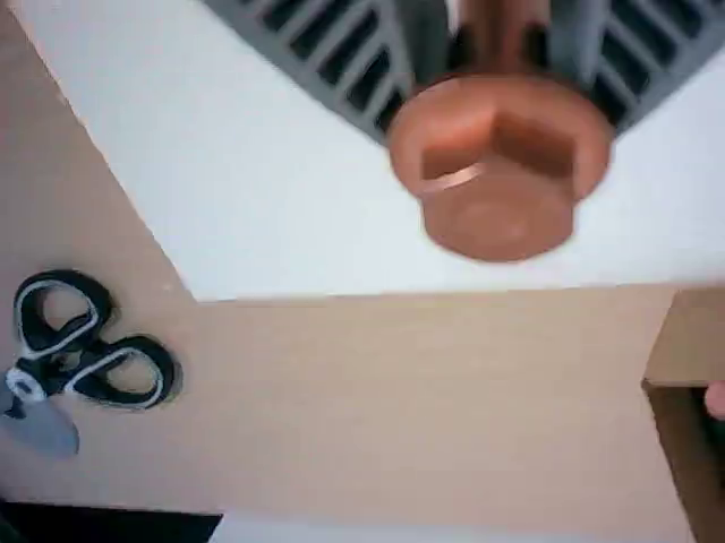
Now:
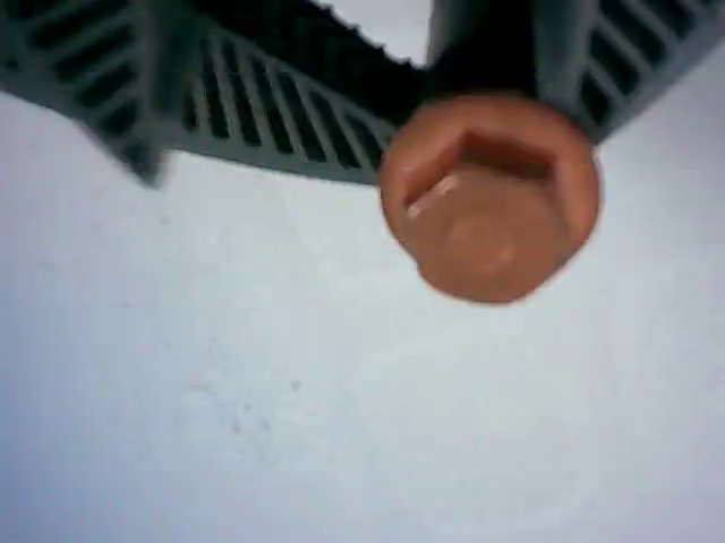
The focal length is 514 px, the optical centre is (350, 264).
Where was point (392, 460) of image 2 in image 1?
out of view
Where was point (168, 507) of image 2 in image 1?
out of view
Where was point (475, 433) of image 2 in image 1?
out of view
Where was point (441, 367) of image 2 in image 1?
out of view
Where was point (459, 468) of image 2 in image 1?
out of view
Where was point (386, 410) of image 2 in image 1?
out of view
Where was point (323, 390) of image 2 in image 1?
out of view
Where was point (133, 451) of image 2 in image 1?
out of view
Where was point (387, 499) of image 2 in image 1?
out of view
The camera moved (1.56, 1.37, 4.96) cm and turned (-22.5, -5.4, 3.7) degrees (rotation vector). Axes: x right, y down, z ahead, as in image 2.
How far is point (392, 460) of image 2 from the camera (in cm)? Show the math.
In image 1: out of view, so can't triangulate
Depth ≈ 21.5 cm
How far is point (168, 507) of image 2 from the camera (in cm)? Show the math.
In image 1: out of view, so can't triangulate
Depth ≈ 18.1 cm
